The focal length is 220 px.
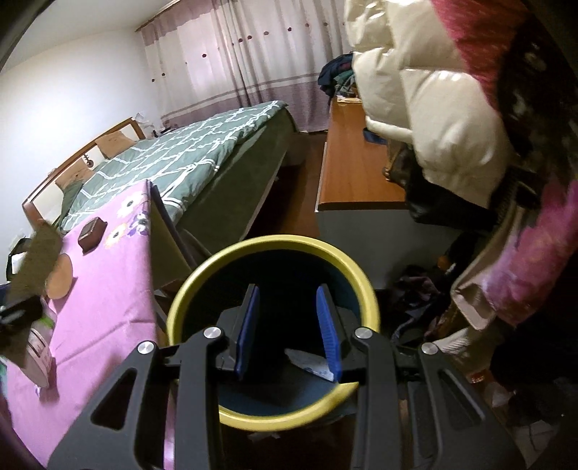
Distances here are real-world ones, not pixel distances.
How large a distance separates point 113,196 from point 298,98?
2276 millimetres

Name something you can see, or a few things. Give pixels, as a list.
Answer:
- paper scrap (313, 363)

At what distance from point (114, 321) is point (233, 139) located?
110.8 centimetres

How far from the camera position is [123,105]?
6.590ft

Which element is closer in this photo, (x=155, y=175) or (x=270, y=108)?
(x=155, y=175)

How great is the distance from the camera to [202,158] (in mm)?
952

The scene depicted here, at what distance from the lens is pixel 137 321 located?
18.0cm

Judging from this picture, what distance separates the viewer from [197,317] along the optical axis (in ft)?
0.85

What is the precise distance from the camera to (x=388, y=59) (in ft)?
0.56

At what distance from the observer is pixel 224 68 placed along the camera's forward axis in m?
2.20

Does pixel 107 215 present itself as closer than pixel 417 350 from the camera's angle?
No

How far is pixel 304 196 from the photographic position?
170.2 centimetres

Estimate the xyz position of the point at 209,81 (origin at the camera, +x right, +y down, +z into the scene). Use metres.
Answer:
(-1.045, -2.103, 2.345)

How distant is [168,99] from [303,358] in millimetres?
3658

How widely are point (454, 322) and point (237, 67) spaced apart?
3.15 meters

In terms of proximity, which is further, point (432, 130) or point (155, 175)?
point (155, 175)

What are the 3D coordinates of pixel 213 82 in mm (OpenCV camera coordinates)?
(-991, -2076, 2352)

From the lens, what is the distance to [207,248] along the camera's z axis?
2.638 feet
